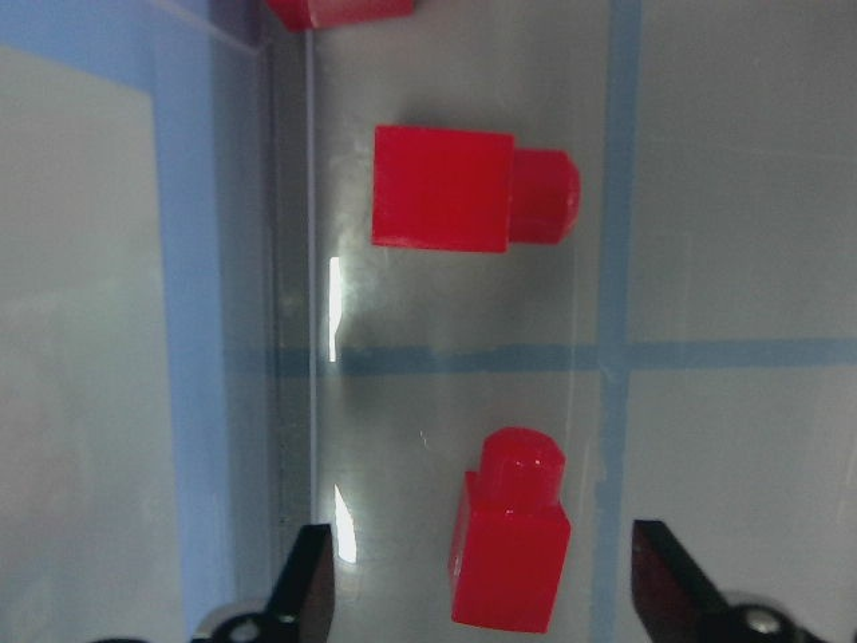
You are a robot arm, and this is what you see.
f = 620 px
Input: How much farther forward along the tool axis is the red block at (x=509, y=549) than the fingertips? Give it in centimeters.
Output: Looks like 3.4 cm.
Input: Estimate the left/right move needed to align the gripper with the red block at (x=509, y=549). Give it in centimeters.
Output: 1.2 cm right to line up with the red block at (x=509, y=549).
